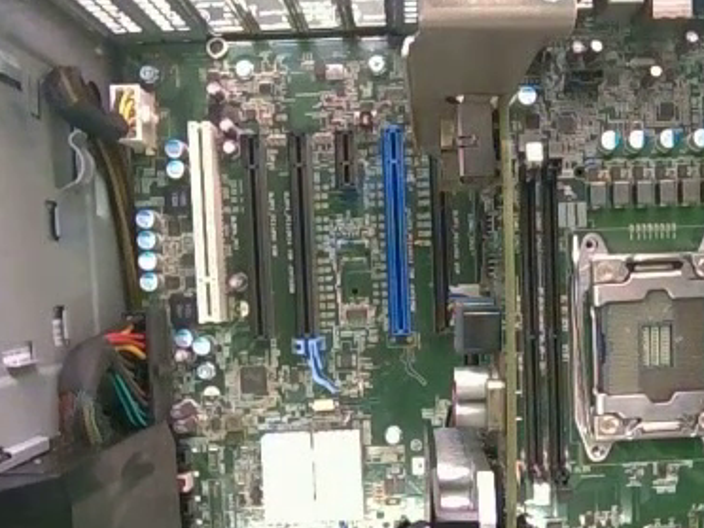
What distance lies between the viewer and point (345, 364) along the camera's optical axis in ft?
1.097

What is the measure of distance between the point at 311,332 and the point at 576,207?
0.430ft

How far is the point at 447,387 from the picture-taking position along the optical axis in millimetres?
331

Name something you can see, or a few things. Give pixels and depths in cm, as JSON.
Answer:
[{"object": "gpu", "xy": [466, 494], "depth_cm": 13.2}, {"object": "motherboard", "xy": [322, 343], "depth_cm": 33.4}]

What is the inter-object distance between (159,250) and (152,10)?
99 mm

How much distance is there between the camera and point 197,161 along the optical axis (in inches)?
13.04

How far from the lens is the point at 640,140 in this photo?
0.321 meters

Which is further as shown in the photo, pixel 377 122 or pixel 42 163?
pixel 377 122

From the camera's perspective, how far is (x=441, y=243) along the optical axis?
332mm

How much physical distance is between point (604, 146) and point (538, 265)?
6.0 cm

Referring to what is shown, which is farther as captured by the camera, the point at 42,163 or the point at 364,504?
the point at 364,504

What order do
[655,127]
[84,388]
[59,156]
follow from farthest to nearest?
[655,127] > [59,156] > [84,388]

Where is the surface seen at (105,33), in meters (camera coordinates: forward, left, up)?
(0.333, 0.102, 0.096)

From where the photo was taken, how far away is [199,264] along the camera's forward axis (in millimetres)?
328

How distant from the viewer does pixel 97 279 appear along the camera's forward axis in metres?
0.318

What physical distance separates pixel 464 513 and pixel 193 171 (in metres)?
0.236

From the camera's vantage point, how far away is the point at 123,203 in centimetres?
34.0

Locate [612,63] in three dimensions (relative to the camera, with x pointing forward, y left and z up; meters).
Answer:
(0.330, -0.116, 0.090)
